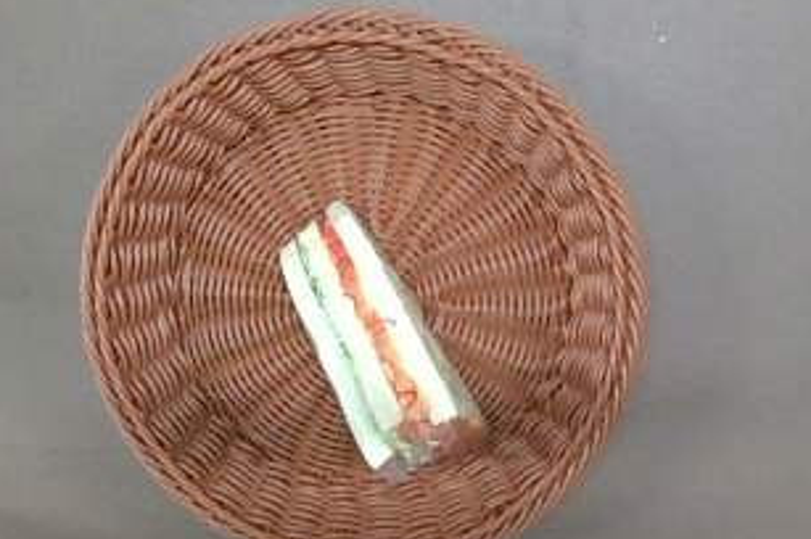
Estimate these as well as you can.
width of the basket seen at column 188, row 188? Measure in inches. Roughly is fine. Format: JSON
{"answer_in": 11}

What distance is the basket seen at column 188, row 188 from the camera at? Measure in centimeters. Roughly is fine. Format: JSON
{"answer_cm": 55}

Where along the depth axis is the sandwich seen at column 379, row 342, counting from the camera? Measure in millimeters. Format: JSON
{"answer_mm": 495}

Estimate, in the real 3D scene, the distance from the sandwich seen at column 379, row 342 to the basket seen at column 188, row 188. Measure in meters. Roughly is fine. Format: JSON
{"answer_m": 0.15}

